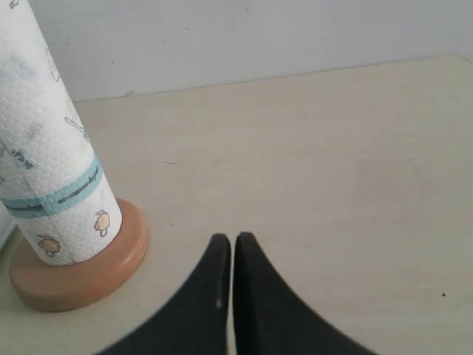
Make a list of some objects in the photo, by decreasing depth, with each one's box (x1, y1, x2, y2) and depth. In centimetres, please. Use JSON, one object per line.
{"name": "brown round holder base", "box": [10, 199, 149, 312], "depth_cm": 32.3}
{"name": "white paper towel roll", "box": [0, 0, 122, 266], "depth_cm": 29.3}

